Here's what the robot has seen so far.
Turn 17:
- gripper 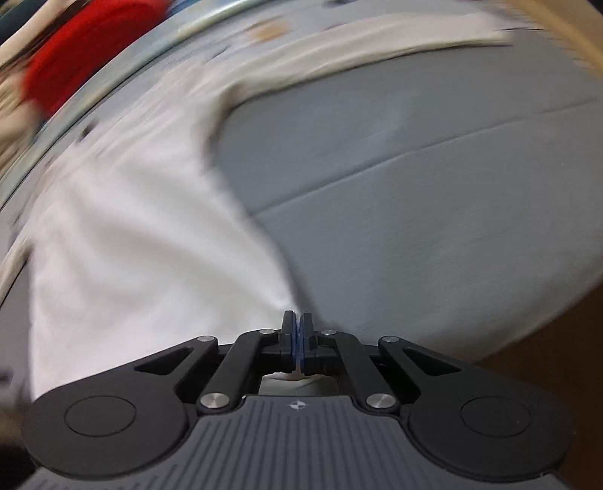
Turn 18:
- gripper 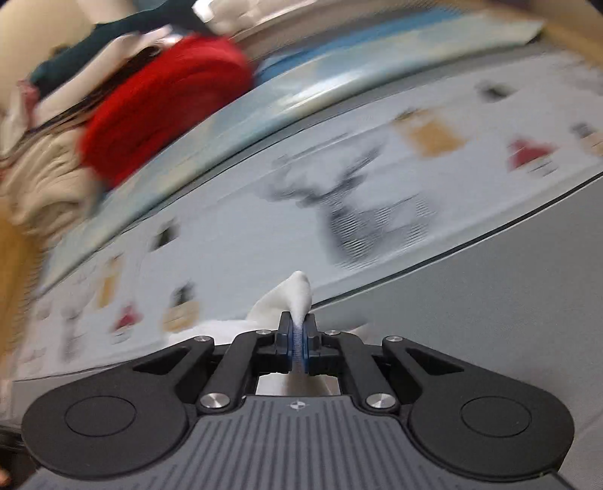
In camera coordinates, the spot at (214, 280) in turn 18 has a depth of 34.2 cm.
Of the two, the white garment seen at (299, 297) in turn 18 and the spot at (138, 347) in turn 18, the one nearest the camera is the white garment seen at (299, 297) in turn 18.
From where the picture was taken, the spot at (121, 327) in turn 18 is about 37.9 cm away.
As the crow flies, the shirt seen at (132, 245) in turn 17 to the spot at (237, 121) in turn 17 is 18.4 cm.
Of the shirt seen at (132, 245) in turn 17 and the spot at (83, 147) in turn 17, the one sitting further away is the spot at (83, 147) in turn 17.
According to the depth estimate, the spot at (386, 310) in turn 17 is 18.9 cm from the camera.
